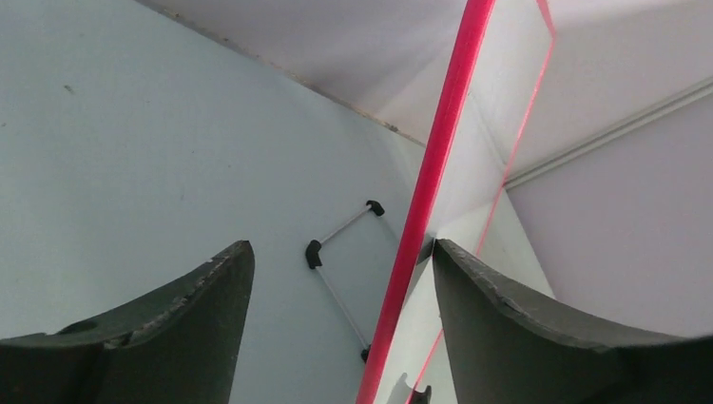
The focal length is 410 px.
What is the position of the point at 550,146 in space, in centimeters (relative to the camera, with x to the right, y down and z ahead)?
(46.2, -13.1, 98.0)

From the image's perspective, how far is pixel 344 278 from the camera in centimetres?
38.1

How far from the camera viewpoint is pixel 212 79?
14.16 inches

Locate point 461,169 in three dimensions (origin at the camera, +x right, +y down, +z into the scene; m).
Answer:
(0.035, -0.011, 0.137)

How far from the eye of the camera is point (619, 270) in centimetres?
95.3

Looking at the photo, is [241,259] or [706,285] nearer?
[241,259]

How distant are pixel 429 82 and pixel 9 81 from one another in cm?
49.7

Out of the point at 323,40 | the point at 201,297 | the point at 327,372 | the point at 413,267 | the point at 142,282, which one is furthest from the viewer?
the point at 323,40

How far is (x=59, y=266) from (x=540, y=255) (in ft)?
3.481

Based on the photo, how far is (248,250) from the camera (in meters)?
0.140

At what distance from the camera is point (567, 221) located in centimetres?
103.1

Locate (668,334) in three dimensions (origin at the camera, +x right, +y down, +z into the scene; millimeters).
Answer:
(666, 282, 888)

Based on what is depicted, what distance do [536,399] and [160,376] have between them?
66 mm

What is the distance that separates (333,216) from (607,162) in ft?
2.833

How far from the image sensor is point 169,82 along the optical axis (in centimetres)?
31.8

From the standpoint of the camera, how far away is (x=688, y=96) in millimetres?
895

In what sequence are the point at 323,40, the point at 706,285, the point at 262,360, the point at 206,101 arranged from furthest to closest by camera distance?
the point at 706,285
the point at 323,40
the point at 206,101
the point at 262,360

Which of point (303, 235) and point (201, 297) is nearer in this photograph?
point (201, 297)

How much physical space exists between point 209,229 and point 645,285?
993mm

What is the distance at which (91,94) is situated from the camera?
0.257 meters

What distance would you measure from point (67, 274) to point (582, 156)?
109.7 cm

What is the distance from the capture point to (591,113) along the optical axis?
2.866 ft

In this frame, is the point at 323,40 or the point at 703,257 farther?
the point at 703,257
